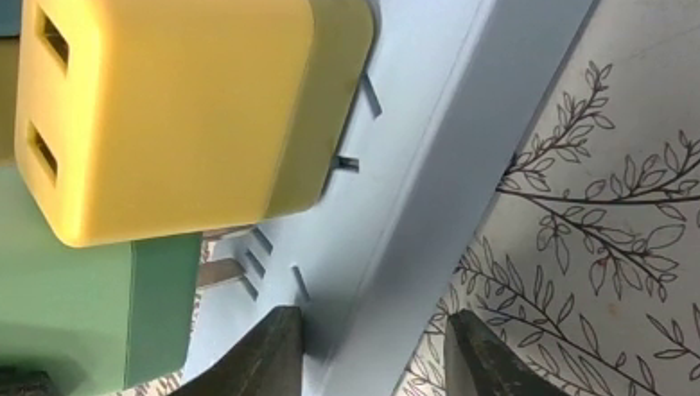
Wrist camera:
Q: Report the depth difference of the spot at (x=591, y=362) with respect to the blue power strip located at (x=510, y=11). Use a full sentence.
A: Seen from the camera, the spot at (x=591, y=362) lies further off than the blue power strip located at (x=510, y=11) by about 2.5 cm.
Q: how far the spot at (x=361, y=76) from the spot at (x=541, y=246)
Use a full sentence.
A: Going straight from the spot at (x=361, y=76) to the spot at (x=541, y=246) covers 4.5 cm.
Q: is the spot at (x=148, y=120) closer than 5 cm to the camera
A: no
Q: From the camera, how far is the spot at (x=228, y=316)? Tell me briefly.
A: The spot at (x=228, y=316) is at a depth of 16.8 cm.
